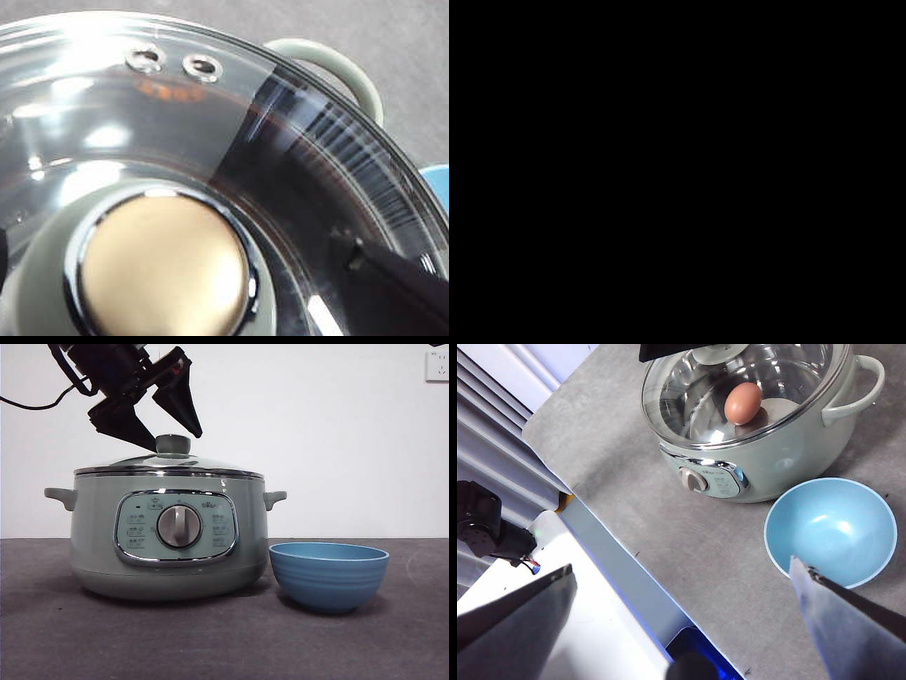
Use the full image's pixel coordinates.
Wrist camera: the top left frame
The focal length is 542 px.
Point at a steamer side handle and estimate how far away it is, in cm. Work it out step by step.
Pixel: (339, 66)
Endpoints: (286, 38), (381, 104)
Span in the image = √((381 - 286)² + (104 - 38)²) = 116 px
Physical span ≈ 5.3 cm
Distance from the camera = focal length × physical span / span in the image = 542 × 5.3 / 116 = 24.8 cm
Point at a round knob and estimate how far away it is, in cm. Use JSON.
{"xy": [159, 282], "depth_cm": 12.9}
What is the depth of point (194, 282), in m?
0.129
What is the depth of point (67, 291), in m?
0.127
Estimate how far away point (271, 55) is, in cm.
23.6
